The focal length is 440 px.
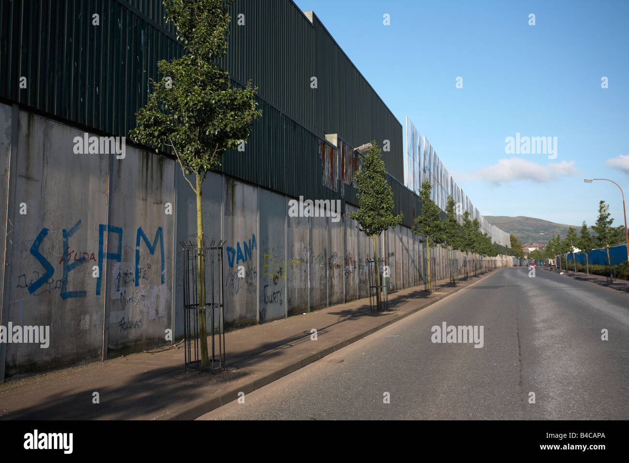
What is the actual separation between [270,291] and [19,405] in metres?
9.35

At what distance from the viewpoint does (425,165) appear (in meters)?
49.4

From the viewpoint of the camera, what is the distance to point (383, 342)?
35.6 feet

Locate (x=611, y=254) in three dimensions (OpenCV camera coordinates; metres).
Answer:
(35.48, 2.78, 52.74)

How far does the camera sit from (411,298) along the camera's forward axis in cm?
2331

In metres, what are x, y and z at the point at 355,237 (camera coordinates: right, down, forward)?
(2.21, 0.31, 23.51)

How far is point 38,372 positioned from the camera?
712 cm

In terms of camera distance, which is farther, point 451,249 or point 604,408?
point 451,249

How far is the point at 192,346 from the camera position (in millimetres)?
10108

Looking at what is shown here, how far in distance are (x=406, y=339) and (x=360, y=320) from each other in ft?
11.1

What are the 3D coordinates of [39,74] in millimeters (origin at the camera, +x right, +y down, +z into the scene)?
(-4615, -2631, 7413)

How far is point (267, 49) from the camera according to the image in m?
17.2

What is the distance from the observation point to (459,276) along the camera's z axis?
192 ft

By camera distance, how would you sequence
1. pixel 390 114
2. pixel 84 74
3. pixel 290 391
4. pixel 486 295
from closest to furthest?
1. pixel 290 391
2. pixel 84 74
3. pixel 486 295
4. pixel 390 114

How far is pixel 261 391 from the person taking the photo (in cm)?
661

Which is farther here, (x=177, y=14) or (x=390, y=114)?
(x=390, y=114)

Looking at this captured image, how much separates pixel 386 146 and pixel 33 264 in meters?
30.5

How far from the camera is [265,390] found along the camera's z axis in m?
6.69

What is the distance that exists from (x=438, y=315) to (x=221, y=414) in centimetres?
1198

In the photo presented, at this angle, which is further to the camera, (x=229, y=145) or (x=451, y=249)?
(x=451, y=249)

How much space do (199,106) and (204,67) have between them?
0.78 meters

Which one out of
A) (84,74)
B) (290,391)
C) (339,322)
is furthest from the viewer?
(339,322)

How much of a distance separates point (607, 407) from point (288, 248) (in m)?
11.8
